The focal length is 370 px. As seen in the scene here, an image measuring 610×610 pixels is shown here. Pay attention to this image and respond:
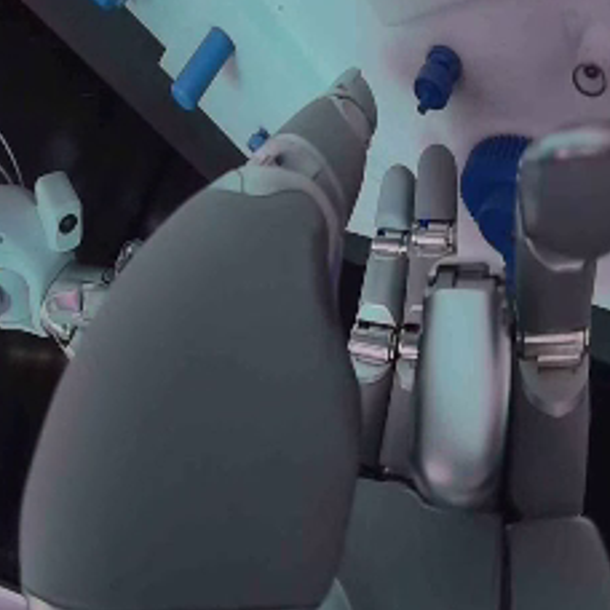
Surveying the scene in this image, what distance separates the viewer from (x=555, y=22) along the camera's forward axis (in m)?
0.080

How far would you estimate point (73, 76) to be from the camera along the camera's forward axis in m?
0.803

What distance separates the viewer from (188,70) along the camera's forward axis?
170mm

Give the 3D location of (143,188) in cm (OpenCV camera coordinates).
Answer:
(-50.4, -28.2, 104.1)

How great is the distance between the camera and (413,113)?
16.4 centimetres

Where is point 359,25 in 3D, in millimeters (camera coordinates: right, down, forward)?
(24, -95, 136)

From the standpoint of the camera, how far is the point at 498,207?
137 millimetres

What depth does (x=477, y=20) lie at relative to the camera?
9.9cm

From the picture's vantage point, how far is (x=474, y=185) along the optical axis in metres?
0.147

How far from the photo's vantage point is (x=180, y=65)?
0.800 ft

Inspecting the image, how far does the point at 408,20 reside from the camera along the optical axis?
111 mm

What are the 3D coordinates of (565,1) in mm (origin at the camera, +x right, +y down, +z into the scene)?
(75, -67, 72)
